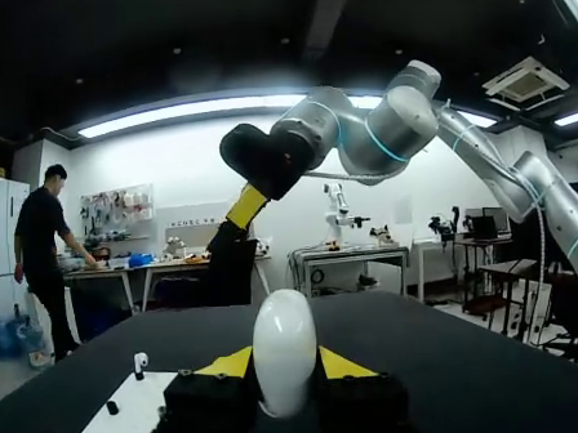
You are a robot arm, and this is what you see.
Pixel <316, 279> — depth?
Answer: roughly 270.1 cm
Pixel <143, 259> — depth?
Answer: roughly 258.2 cm
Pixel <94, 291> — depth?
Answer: roughly 266.2 cm
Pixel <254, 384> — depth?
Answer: roughly 8.8 cm
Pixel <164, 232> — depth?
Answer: roughly 296.8 cm
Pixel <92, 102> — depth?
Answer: roughly 259.4 cm
